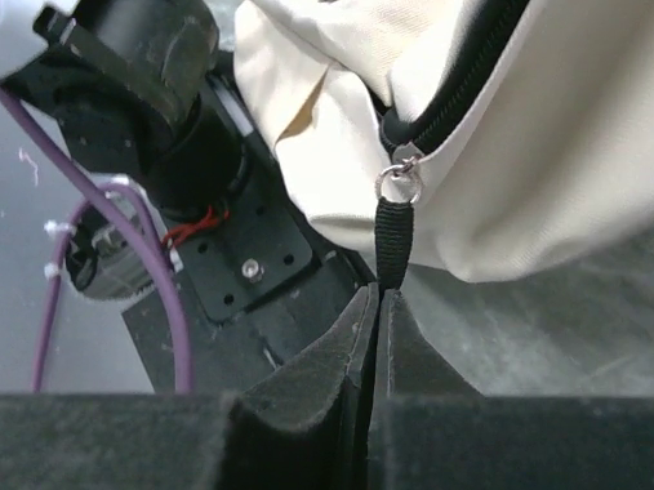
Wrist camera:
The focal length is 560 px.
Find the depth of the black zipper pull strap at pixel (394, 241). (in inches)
I'd say 5.7 inches.
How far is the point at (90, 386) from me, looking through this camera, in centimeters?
33.6 centimeters or so.
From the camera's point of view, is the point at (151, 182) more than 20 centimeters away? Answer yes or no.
yes
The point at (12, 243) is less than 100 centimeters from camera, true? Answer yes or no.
yes
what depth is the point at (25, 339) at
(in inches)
Approximately 14.4 inches.
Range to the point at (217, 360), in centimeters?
Roughly 31.7 centimeters.
